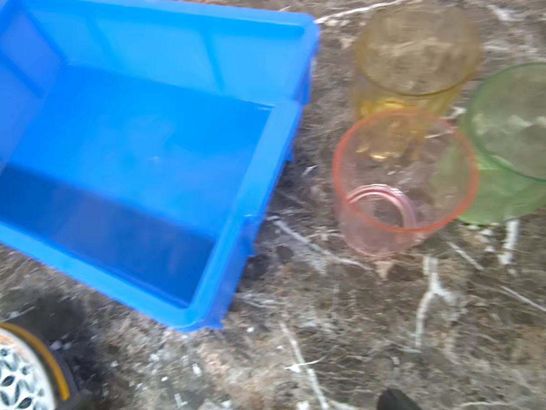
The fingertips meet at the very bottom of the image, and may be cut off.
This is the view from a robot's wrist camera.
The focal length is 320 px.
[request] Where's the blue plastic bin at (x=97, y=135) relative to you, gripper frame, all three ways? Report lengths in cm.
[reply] left 16.4, up 0.9 and forward 32.7
